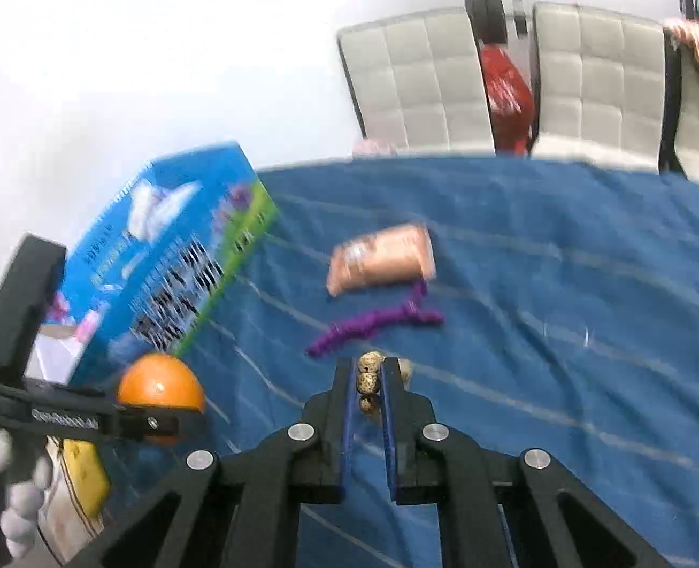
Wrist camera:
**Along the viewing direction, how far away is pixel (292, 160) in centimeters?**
71.6 centimetres

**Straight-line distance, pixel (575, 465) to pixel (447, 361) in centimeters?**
10.9 centimetres

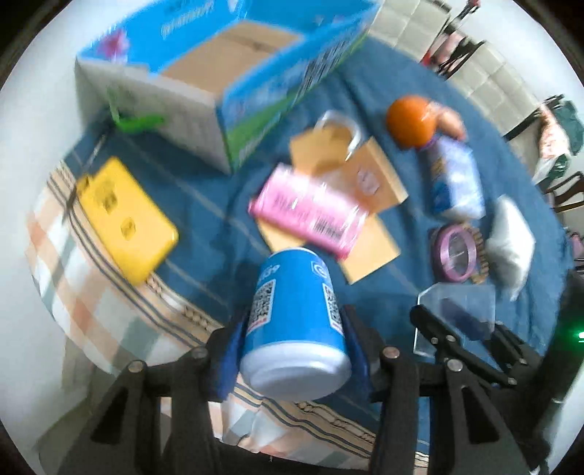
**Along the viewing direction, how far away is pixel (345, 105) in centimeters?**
20.2 centimetres

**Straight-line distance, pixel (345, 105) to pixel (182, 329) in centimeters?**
27.4 centimetres

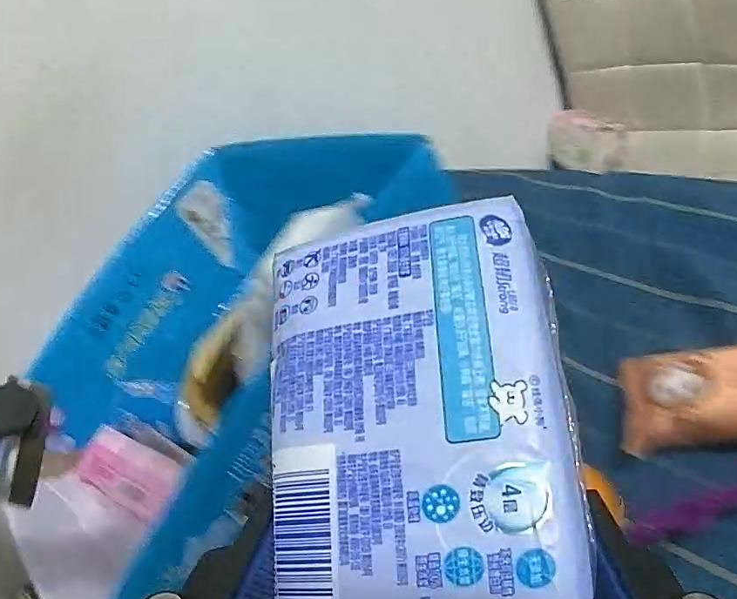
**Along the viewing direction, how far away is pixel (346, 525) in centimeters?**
9.8 centimetres

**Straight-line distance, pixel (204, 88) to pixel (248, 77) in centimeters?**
4.8 centimetres

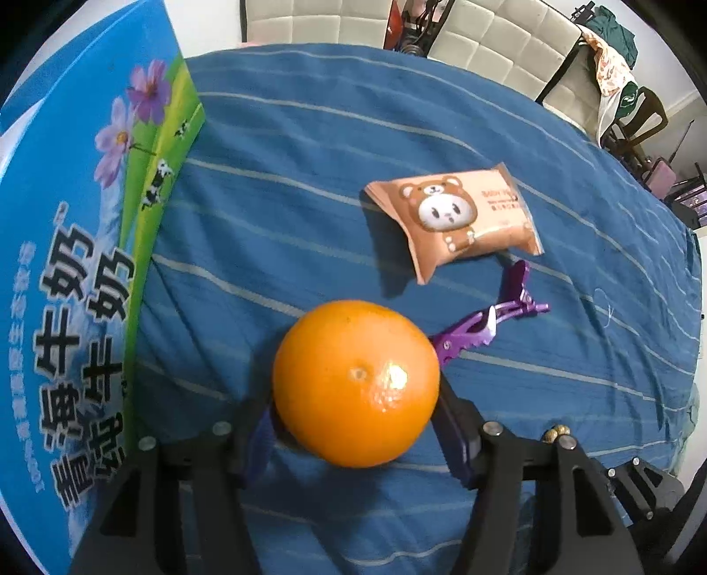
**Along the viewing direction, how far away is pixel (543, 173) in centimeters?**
15.8 centimetres

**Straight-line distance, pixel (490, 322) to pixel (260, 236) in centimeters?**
13.3 centimetres

